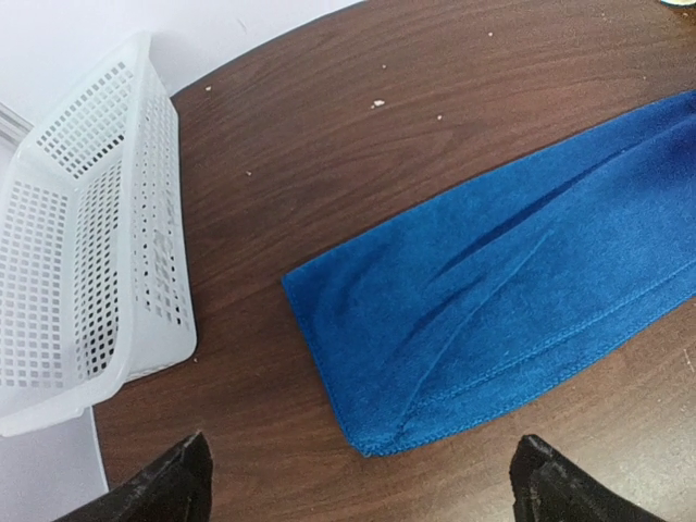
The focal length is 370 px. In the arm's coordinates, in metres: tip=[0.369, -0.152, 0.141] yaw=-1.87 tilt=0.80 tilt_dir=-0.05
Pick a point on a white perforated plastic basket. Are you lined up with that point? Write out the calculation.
White perforated plastic basket: at (98, 314)
Where the gripper would land, going straight down: (413, 427)
Gap right in the picture: about -0.304 m
Gap up in the picture: about 0.080 m
Picture right, in the arm's axes = (cos(yaw), sin(yaw)) = (cos(-1.87), sin(-1.87)) = (-0.295, -0.956)
Picture up, in the arm's axes = (-sin(yaw), cos(yaw)) = (0.956, -0.295)
Move = gap right * picture right + gap up * picture up = -0.304 * (-0.295, -0.956) + 0.080 * (0.956, -0.295) = (0.166, 0.267) m
Target = tip + move = (0.369, -0.152) + (0.166, 0.267) = (0.535, 0.115) m
Length of the move = sqrt(0.166^2 + 0.267^2) = 0.314 m
Lined up (within 0.02 m)? 0.314 >= 0.02, so no
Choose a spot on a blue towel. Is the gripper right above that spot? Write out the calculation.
Blue towel: at (448, 315)
Where the gripper would land, going straight down: (413, 427)
Gap right in the picture: about 0.024 m
Gap up in the picture: about 0.068 m
Picture right, in the arm's axes = (cos(yaw), sin(yaw)) = (cos(-1.87), sin(-1.87)) = (-0.295, -0.956)
Picture up, in the arm's axes = (-sin(yaw), cos(yaw)) = (0.956, -0.295)
Move = gap right * picture right + gap up * picture up = 0.024 * (-0.295, -0.956) + 0.068 * (0.956, -0.295) = (0.058, -0.043) m
Target = tip + move = (0.369, -0.152) + (0.058, -0.043) = (0.427, -0.195) m
Length of the move = sqrt(0.058^2 + (-0.043)^2) = 0.072 m
Lined up (within 0.02 m)? 0.072 >= 0.02, so no
